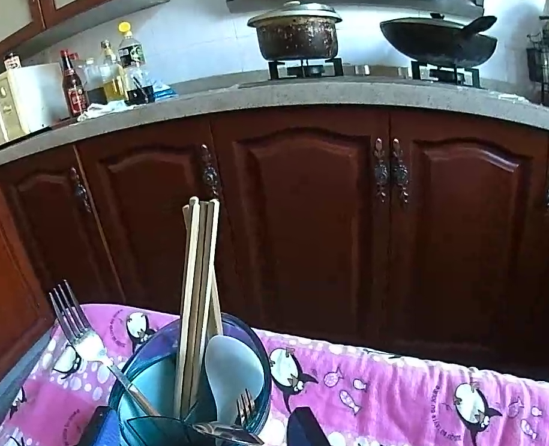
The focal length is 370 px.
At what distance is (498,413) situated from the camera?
10.71 inches

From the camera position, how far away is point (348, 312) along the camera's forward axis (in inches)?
39.01

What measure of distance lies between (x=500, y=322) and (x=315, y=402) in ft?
2.722

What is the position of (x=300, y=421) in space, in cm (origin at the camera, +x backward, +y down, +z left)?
(-10.4, 6.0, -1.0)

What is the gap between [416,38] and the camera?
2.776ft

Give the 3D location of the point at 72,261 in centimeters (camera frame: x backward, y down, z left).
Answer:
(-111.1, 10.5, 67.4)

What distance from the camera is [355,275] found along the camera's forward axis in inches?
36.96

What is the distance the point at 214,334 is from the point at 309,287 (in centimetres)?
73.7

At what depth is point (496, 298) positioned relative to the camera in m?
0.863

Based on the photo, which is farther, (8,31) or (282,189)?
(8,31)

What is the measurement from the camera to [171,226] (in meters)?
0.988

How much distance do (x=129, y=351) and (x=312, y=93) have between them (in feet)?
2.034

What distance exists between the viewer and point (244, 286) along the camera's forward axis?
1025mm

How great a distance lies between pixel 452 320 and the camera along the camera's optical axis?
924mm

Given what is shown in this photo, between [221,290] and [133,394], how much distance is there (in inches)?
31.84

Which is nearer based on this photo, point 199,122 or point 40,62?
point 199,122

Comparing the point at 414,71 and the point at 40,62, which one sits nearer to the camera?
the point at 414,71

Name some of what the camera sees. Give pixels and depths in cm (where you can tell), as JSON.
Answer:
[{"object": "pale spoon", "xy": [230, 370], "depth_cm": 25.3}, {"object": "fork", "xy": [80, 328]}, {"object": "pink cloth", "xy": [464, 436], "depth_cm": 27.2}]
